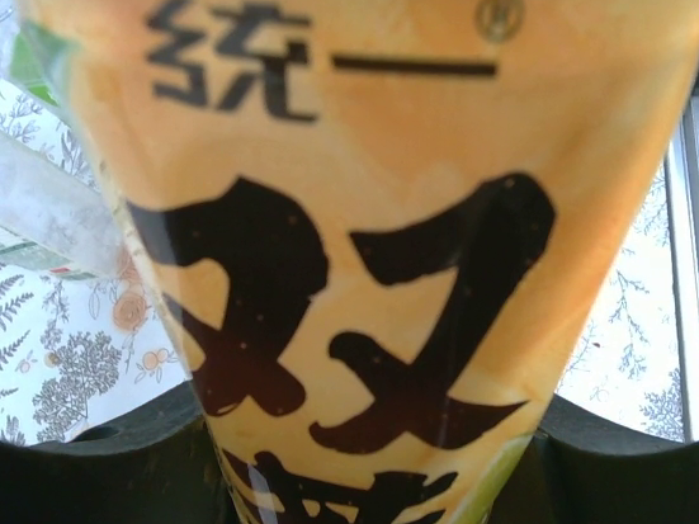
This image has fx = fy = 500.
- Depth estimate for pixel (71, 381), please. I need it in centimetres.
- Around 36.1 cm.
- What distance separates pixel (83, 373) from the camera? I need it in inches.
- I'd say 14.2 in.
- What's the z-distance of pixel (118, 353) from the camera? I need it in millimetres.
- About 361 mm.
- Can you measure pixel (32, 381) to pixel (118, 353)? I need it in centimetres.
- I get 7.1 cm.
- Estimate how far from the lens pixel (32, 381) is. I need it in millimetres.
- Estimated at 367 mm.
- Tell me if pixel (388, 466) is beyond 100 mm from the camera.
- no
